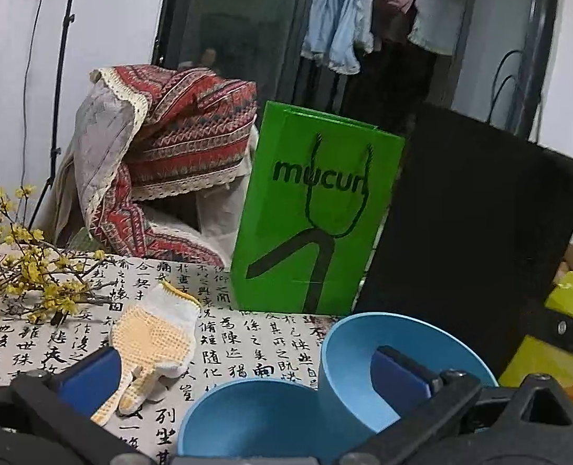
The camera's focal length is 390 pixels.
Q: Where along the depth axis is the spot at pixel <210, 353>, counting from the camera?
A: ~0.443 meters
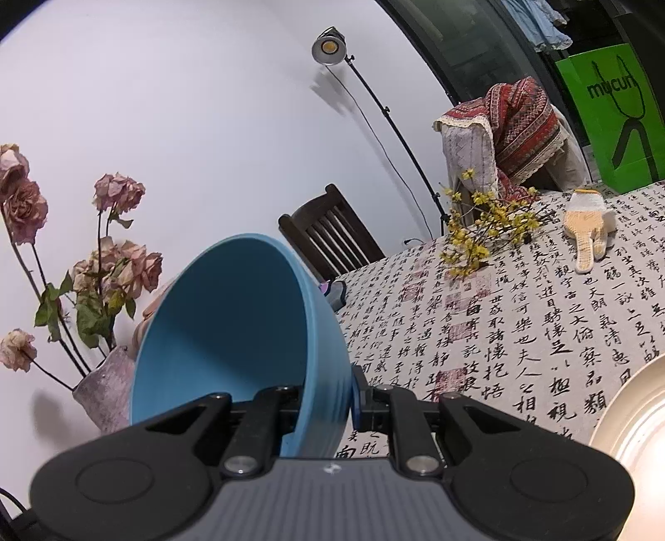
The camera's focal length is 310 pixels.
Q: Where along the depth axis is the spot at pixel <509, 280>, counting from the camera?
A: ~0.416 meters
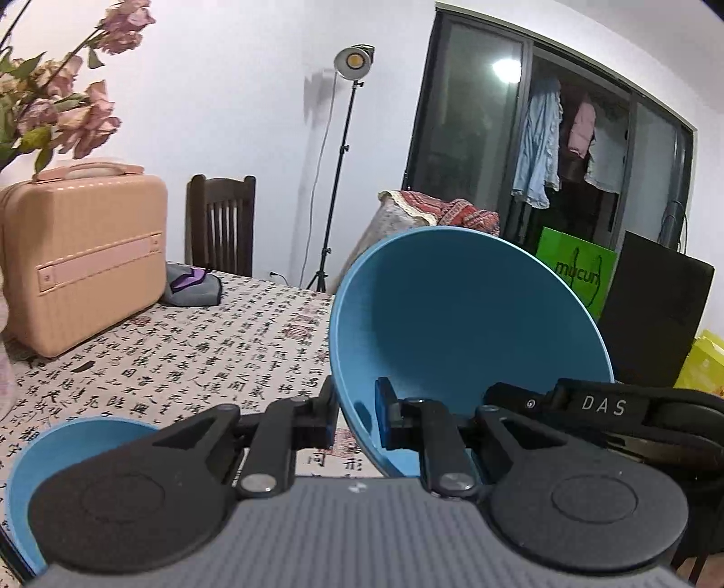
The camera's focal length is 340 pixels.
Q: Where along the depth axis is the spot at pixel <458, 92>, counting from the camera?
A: ~1.834 meters
